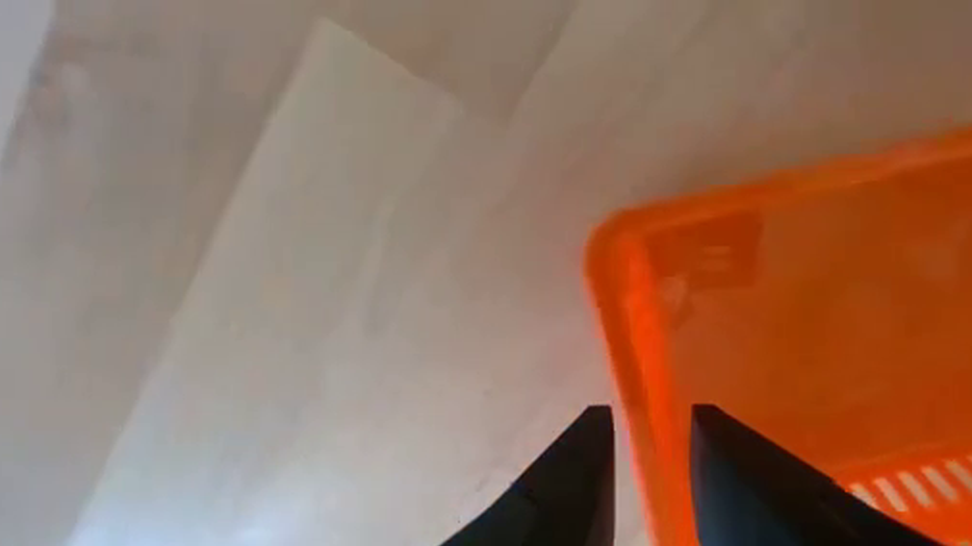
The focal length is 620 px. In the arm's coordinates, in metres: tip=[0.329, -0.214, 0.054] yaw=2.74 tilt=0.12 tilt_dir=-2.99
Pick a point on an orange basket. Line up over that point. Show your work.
Orange basket: pixel (919, 300)
Going straight down, the gripper lands at: (595, 336)
Error right in the picture: about 0.089 m
Error up in the picture: about 0.010 m
Picture right, in the arm's axes = (cos(yaw), sin(yaw)) = (cos(2.74), sin(2.74)) = (-0.920, 0.391)
Picture up, in the arm's axes = (-sin(yaw), cos(yaw)) = (-0.391, -0.920)
Move = error right * picture right + error up * picture up = 0.089 * (-0.920, 0.391) + 0.010 * (-0.391, -0.920) = (-0.086, 0.026) m
Goal = tip + move = (0.329, -0.214) + (-0.086, 0.026) = (0.243, -0.188) m
Distance to move = sqrt((-0.086)^2 + 0.026^2) = 0.090 m
Already lined up (within 0.02 m)? 0.090 >= 0.02, so no
